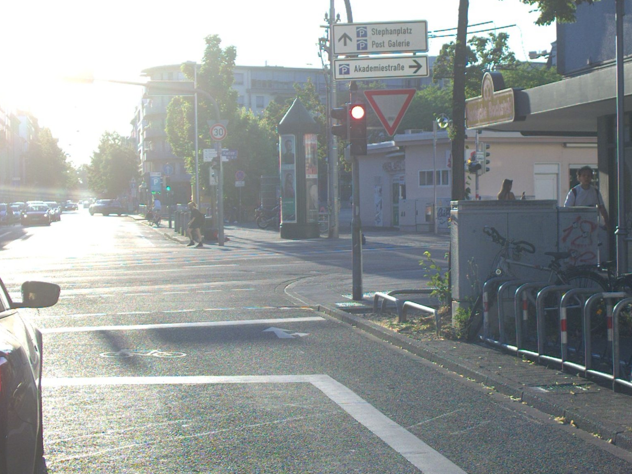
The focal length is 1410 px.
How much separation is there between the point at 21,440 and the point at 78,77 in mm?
43300

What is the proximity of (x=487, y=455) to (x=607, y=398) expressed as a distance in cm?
230

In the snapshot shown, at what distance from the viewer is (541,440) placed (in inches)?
370

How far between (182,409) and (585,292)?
403 centimetres

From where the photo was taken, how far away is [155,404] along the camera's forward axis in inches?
433

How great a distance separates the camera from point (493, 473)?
817 centimetres

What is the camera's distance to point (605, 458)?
28.7 ft

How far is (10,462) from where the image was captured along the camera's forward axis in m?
4.87

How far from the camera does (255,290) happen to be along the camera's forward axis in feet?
83.3

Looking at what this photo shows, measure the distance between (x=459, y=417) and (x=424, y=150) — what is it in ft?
160

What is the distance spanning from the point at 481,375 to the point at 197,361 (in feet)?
9.54

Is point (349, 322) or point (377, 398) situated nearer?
point (377, 398)

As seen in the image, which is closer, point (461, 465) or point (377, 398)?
point (461, 465)

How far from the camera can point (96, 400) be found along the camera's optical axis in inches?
441

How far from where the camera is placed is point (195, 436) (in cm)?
944

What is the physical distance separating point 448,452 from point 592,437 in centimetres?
127

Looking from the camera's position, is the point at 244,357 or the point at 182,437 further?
the point at 244,357

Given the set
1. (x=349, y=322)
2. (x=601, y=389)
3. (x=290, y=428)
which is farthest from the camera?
(x=349, y=322)

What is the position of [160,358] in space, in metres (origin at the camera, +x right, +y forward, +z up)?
(-1.57, 14.23, -1.22)

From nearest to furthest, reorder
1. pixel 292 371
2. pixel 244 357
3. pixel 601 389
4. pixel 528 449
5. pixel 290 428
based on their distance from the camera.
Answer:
pixel 528 449 < pixel 290 428 < pixel 601 389 < pixel 292 371 < pixel 244 357

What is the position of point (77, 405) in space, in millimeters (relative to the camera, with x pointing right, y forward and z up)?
(-1849, 10907, -1299)

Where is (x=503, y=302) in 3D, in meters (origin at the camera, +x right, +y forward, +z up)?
(1.97, 14.84, -0.69)

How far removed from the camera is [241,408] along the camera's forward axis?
35.2ft
